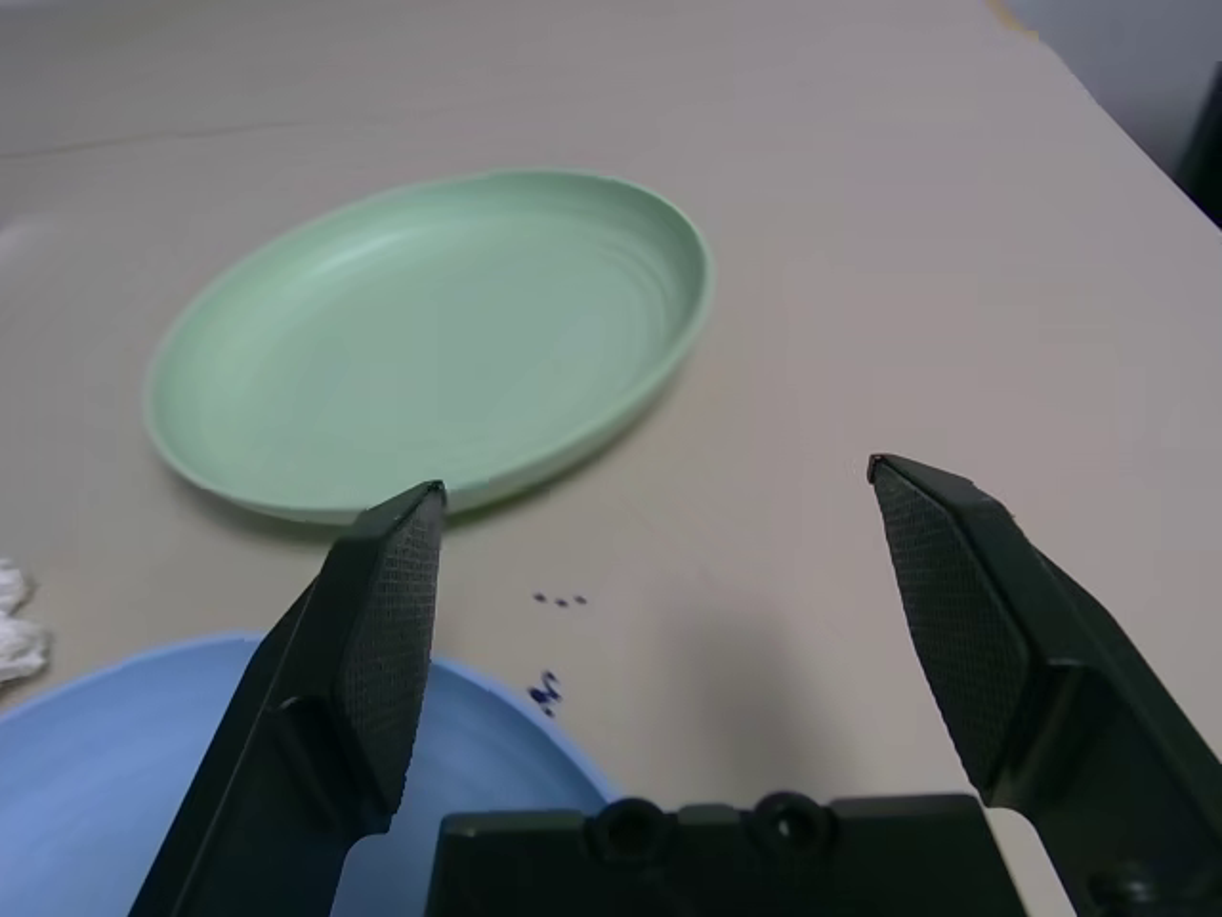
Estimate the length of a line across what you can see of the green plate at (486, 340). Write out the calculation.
Actual size ≈ 19.0 cm
Endpoints: (148, 391), (707, 307)
Size in pixels = √((707 − 148)² + (391 − 307)²) = 565 px
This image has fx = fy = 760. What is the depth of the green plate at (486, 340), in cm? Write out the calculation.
Depth = focal length × actual size ÷ size in pixels = 760 × 19.0 ÷ 565 = 25.6 cm
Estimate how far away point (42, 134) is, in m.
0.558
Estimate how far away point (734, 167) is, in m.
0.350
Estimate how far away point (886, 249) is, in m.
0.292
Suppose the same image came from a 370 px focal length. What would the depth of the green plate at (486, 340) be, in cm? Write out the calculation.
Depth = focal length × actual size ÷ size in pixels = 370 × 19.0 ÷ 565 = 12.4 cm
